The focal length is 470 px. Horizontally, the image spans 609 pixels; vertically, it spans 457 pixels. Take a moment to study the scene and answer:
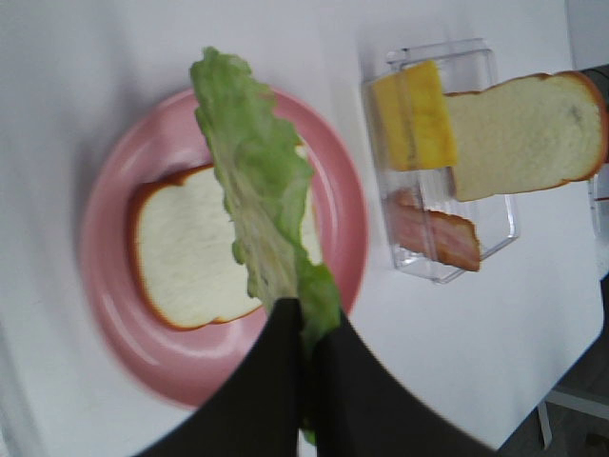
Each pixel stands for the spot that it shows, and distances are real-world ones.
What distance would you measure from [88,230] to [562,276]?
0.603m

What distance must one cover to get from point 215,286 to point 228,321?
26mm

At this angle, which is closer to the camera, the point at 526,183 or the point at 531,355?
the point at 526,183

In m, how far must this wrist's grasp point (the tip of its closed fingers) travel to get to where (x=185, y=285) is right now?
0.177

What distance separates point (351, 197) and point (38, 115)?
0.704 feet

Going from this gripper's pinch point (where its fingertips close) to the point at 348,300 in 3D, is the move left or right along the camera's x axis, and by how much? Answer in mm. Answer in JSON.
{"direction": "right", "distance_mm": 35}

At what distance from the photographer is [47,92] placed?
263mm

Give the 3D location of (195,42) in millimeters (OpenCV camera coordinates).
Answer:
(-71, -110, 315)

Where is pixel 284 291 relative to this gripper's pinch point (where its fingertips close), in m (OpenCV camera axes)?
(-0.005, -0.009, 0.006)

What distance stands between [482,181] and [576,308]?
1.110 ft

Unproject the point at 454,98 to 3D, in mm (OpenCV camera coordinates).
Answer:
(145, -104, 451)

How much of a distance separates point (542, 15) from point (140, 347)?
0.600 m

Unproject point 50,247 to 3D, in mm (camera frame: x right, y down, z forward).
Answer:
(-140, 22, 264)

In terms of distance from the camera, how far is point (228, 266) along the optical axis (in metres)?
0.297

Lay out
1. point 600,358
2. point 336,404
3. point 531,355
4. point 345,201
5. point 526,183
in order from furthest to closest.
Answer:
1. point 600,358
2. point 531,355
3. point 526,183
4. point 345,201
5. point 336,404

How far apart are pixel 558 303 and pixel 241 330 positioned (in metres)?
0.482

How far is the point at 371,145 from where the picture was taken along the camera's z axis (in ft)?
1.355

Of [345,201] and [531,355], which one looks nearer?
[345,201]

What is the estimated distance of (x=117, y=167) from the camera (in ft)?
0.887

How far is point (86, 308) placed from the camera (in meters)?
0.274

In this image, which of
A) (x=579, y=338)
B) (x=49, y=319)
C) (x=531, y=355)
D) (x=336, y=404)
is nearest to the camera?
(x=336, y=404)

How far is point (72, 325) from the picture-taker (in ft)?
0.884

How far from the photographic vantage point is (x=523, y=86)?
0.407 metres

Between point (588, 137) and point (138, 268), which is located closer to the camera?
point (138, 268)

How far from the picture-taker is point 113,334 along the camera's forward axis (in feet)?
0.894

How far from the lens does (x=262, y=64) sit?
0.347m

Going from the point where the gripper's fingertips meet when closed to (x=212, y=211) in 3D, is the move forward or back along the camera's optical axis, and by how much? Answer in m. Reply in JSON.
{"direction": "forward", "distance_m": 0.170}
